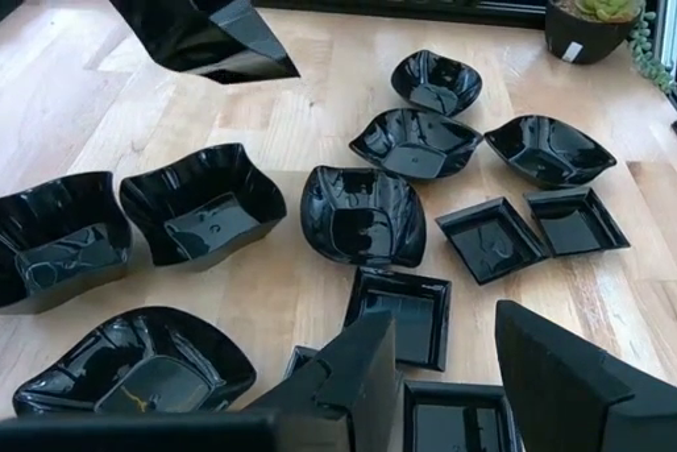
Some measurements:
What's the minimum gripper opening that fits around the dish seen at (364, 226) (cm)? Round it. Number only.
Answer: 9
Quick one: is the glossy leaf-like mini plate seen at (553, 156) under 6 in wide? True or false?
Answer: true
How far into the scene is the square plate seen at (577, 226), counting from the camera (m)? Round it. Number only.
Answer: 0.33
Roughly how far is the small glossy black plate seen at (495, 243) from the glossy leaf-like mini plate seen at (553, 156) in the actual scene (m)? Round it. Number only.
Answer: 0.11
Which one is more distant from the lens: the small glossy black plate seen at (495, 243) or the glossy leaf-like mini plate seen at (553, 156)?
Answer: glossy leaf-like mini plate
